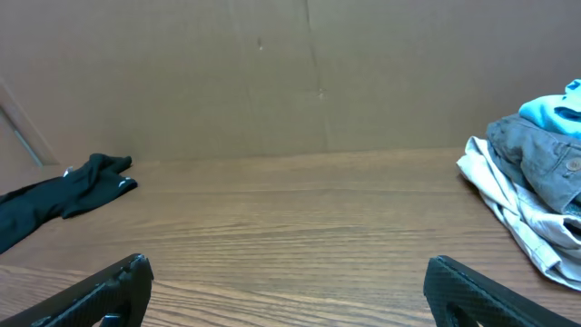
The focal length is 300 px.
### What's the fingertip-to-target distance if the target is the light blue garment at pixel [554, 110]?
0.420 meters.

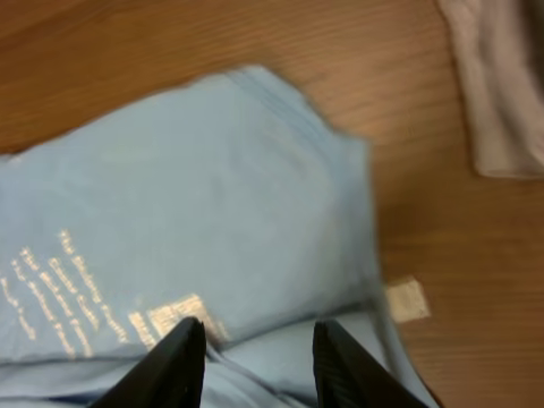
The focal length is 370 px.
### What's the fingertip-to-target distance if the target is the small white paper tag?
0.189 meters.

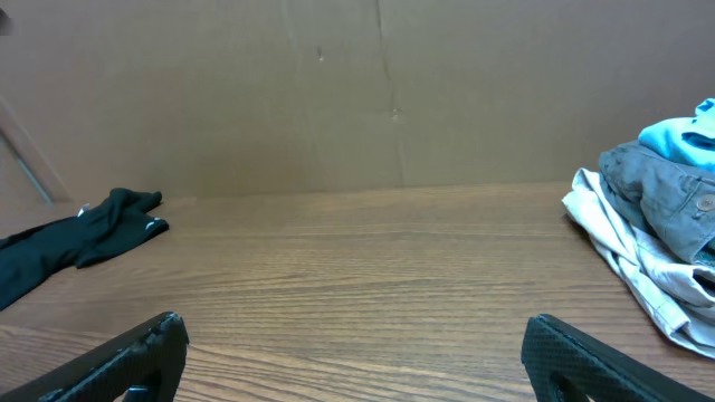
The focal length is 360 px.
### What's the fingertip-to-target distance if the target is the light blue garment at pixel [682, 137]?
0.419 meters.

